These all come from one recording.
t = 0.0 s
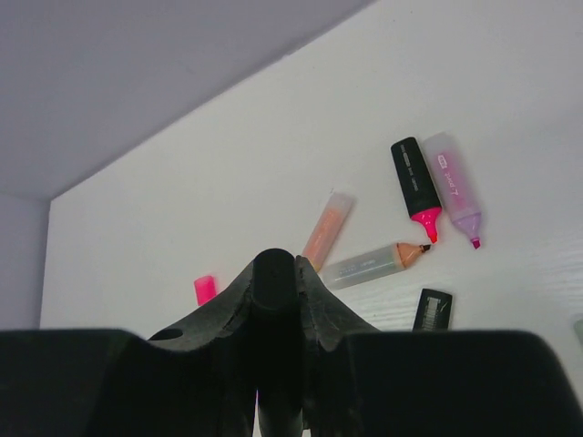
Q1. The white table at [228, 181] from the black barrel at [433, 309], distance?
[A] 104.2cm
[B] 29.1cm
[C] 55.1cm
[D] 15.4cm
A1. [B] 29.1cm

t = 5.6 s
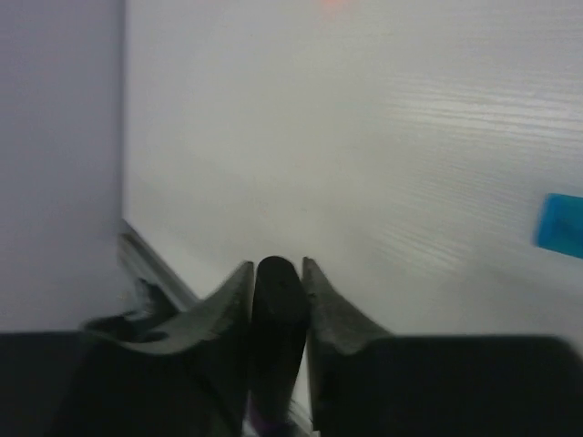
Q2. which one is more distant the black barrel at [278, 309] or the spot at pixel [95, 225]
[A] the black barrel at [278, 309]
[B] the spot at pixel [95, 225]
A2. [B] the spot at pixel [95, 225]

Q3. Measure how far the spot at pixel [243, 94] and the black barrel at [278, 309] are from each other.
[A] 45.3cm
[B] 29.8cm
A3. [B] 29.8cm

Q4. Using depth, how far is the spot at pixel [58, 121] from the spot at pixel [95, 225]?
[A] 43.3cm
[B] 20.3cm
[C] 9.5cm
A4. [B] 20.3cm

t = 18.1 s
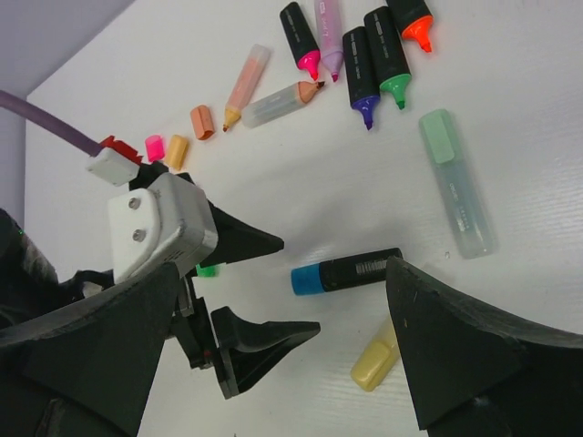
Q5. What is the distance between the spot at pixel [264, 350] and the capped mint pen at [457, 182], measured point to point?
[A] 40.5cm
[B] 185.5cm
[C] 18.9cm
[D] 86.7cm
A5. [C] 18.9cm

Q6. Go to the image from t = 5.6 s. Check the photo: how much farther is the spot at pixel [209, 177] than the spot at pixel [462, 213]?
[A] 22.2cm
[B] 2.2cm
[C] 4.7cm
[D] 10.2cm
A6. [A] 22.2cm

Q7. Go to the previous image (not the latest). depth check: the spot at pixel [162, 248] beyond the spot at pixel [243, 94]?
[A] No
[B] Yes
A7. [B] Yes

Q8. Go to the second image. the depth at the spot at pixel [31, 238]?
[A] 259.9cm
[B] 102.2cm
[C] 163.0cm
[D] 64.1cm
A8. [D] 64.1cm

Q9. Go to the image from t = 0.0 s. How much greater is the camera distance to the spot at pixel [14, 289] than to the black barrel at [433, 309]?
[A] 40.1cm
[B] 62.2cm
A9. [A] 40.1cm

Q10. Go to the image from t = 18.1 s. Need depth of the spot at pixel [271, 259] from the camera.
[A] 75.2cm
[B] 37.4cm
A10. [B] 37.4cm

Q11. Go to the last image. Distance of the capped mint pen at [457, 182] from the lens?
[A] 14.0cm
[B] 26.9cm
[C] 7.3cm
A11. [B] 26.9cm

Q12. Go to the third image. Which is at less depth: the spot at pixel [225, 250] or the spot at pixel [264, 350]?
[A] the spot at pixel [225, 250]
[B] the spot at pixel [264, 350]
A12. [B] the spot at pixel [264, 350]

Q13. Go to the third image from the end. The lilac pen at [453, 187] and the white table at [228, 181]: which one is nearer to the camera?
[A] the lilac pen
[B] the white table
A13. [A] the lilac pen

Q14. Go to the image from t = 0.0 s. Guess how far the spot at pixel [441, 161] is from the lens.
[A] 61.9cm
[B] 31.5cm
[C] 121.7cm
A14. [B] 31.5cm

